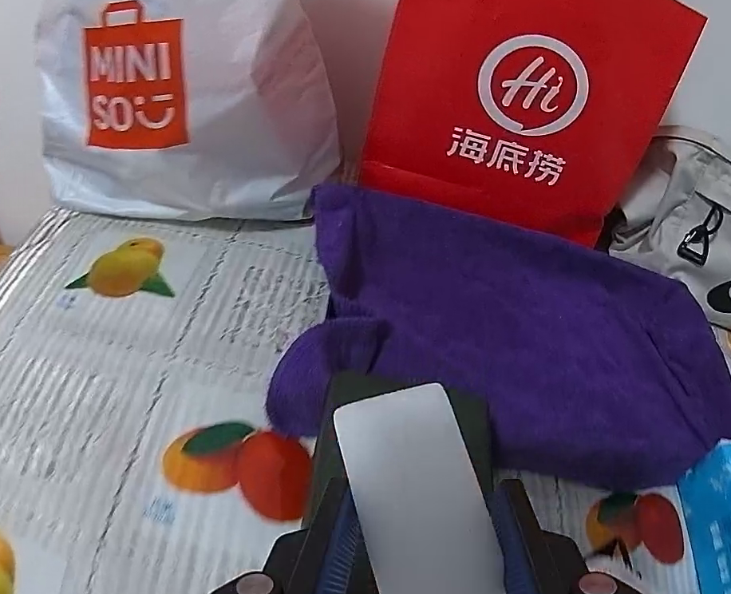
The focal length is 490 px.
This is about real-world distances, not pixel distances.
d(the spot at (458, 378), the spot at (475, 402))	8.2 centimetres.
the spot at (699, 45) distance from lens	38.4 centimetres.
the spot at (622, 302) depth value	41.0 centimetres.
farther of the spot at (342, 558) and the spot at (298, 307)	The spot at (298, 307).
